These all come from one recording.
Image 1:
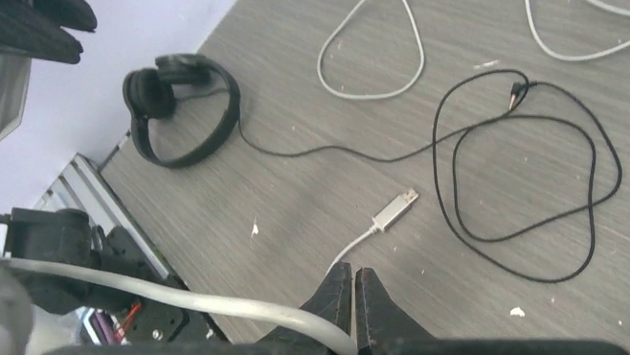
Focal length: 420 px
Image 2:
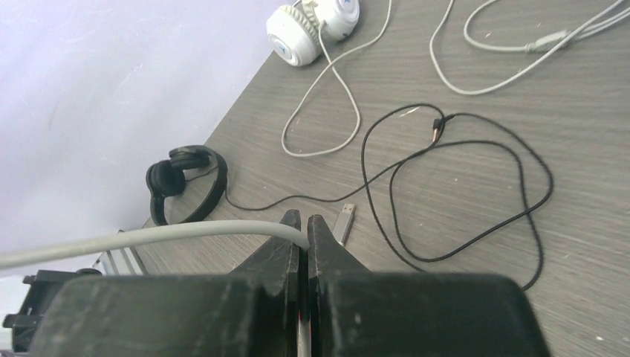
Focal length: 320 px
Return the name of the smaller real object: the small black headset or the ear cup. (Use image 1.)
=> ear cup
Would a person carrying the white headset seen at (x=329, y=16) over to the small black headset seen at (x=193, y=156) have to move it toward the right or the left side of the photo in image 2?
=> left
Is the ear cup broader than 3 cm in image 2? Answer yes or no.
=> Yes
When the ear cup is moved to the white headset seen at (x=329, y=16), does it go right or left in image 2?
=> right
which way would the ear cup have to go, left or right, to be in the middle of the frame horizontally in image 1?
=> right
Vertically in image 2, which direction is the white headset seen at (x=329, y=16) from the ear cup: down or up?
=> up
